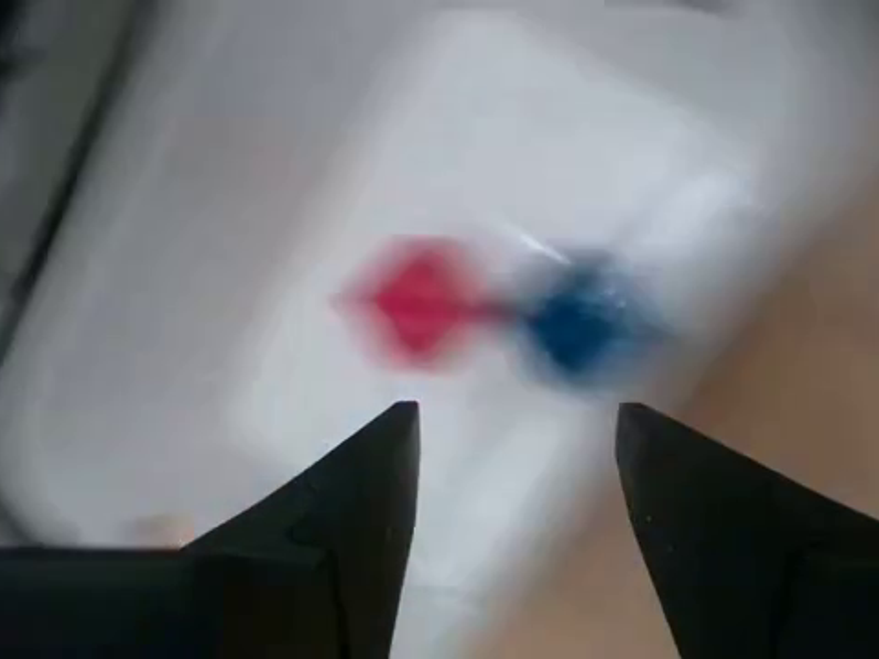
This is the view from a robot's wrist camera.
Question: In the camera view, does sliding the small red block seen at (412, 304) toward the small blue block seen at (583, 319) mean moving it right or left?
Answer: right

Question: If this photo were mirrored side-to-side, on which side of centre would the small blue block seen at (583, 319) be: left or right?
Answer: left

